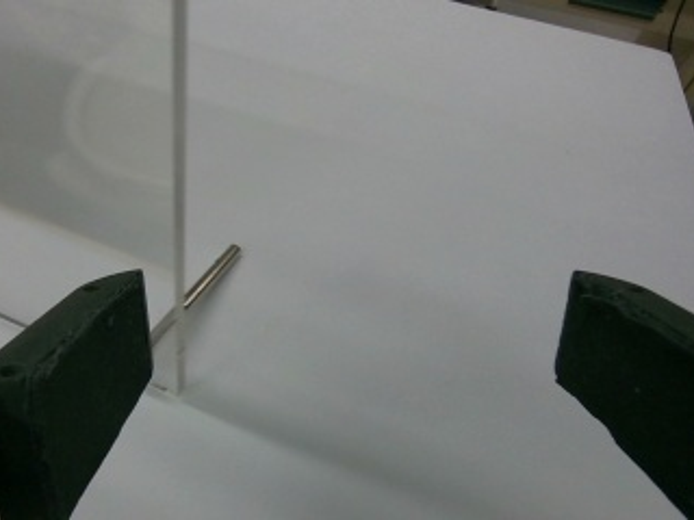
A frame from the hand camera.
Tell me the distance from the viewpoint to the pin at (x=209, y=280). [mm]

192 mm

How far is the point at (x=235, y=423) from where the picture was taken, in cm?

15.5 cm

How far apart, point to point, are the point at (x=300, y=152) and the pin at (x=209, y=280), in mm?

100 mm

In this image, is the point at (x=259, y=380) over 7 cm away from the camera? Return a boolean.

true

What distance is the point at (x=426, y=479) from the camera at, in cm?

15.3 cm

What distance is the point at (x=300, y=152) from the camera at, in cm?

25.9 cm

